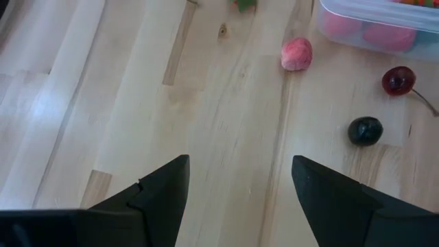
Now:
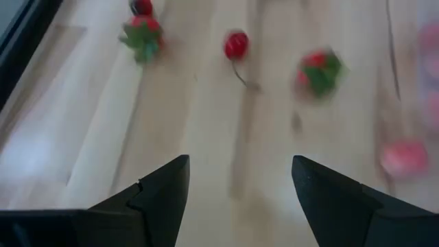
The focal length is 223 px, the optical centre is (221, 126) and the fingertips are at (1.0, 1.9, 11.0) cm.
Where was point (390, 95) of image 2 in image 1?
[305, 13]
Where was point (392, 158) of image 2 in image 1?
[284, 51]
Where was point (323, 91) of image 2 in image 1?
[243, 5]
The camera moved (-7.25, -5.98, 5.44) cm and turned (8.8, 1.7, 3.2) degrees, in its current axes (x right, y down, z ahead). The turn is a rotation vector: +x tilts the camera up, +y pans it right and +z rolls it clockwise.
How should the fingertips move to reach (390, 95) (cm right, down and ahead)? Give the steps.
In image 1: (305, 13)
Lens distortion: small
Corrected for the turn = (305, 13) rotated by (-8.8, -1.7, -3.2) degrees = (288, 50)
Disparity in x = 288 - 390 = -102 px
Pixels from centre = 288 - 221 = 67 px
Depth = (focal length · move right - pixels from centre · move ahead) / disparity = (223 · (-7.25) - 67 · 5.44) / (-102) = (-1616.75 - 364.48) / (-102) = -1981.23 / (-102) = 19.4 cm
Right of the camera ≈ 14.9 cm
Down from the camera ≈ -2.7 cm
From the fingertips = (right, down, depth) - fingertips = (14.9, -2.7, 19.4) - (1.0, 1.9, 11.0) = (13.9, -4.6, 8.4) cm
Between the fingers? no
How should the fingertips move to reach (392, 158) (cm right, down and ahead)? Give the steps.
In image 1: (284, 51)
Lens distortion: small
Corrected for the turn = (284, 51) rotated by (-8.8, -1.7, -3.2) degrees = (271, 85)
Disparity in x = 271 - 392 = -121 px
Pixels from centre = 271 - 221 = 50 px
Depth = (focal length · move right - pixels from centre · move ahead) / disparity = (223 · (-7.25) - 50 · 5.44) / (-121) = (-1616.75 - 272) / (-121) = -1888.75 / (-121) = 15.6 cm
Right of the camera ≈ 12.1 cm
Down from the camera ≈ 2.3 cm
From the fingertips = (right, down, depth) - fingertips = (12.1, 2.3, 15.6) - (1.0, 1.9, 11.0) = (11.1, 0.4, 4.6) cm
Between the fingers? no
